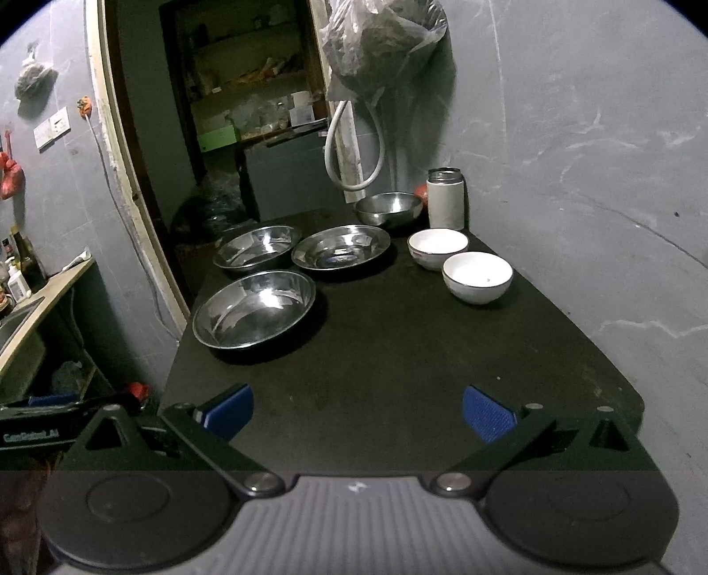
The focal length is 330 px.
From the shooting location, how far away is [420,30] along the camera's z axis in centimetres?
36.4

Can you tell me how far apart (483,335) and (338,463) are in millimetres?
200

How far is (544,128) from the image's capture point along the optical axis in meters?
0.284

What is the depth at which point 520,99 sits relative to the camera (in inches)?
11.86

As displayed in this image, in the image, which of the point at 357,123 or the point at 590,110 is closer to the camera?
the point at 590,110

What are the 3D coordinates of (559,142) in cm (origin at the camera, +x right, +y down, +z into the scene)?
(21.1, -17.5, 26.9)

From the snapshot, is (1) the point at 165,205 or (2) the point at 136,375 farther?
(1) the point at 165,205

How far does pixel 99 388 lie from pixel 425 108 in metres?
1.438

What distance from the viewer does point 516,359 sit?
0.296m

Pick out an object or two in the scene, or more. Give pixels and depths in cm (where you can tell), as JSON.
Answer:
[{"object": "white cylinder flask", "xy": [446, 197], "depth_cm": 51.8}, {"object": "plastic bag", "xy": [380, 40], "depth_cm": 39.6}, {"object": "white hose", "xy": [329, 151], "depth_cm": 78.5}, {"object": "deeper steel bowl", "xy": [388, 207]}]

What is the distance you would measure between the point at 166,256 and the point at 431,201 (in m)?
0.957

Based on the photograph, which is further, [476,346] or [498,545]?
[476,346]

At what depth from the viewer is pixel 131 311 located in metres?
1.018

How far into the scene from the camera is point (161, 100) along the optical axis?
4.793 ft

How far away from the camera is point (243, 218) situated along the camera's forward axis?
1.799 metres

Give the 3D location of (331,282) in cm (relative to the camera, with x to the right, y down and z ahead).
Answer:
(-4.1, -3.3, 46.4)

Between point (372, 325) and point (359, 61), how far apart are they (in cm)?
45.8

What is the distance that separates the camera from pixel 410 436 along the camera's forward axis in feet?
0.815
